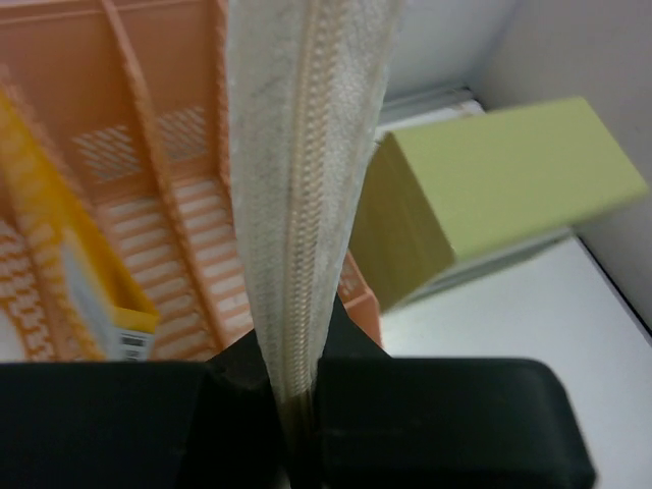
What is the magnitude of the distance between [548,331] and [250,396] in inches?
24.71

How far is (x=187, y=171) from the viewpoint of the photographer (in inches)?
19.75

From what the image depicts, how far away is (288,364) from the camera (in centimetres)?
7.1

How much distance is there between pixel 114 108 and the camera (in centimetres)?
36.9

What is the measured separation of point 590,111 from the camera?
47.2cm

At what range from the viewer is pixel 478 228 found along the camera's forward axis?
0.364m

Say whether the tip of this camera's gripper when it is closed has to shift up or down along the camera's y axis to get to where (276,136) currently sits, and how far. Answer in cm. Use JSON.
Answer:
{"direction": "up", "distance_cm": 3.3}

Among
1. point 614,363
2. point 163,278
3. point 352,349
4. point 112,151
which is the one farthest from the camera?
point 614,363

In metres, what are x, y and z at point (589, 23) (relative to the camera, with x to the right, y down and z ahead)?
(0.389, -0.338, 0.588)

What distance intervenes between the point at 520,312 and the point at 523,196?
24.9 cm

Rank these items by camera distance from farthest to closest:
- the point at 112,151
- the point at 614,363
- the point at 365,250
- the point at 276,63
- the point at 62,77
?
the point at 614,363 > the point at 365,250 > the point at 112,151 > the point at 62,77 > the point at 276,63

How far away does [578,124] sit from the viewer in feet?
1.500

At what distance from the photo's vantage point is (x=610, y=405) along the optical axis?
55.9cm

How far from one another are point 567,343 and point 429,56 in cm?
50.5

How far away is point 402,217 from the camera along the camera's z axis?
1.328 feet

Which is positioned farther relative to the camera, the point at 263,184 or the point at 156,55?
the point at 156,55

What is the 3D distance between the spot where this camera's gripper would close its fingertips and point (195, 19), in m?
0.297

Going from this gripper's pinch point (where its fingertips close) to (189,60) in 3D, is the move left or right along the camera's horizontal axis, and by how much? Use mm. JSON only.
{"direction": "left", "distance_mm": 122}

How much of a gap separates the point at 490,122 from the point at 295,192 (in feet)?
1.381

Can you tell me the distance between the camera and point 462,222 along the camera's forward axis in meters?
0.362

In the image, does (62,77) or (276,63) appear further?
(62,77)

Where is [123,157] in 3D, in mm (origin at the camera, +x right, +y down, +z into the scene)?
(-222, -100, 429)

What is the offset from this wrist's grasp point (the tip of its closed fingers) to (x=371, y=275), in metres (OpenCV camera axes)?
(0.060, 0.016, 0.358)

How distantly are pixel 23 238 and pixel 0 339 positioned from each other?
10.6 cm

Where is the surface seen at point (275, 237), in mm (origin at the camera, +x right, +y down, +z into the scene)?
(-8, -2, 64)

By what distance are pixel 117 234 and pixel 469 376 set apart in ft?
1.677

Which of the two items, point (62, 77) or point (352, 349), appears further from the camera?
point (62, 77)
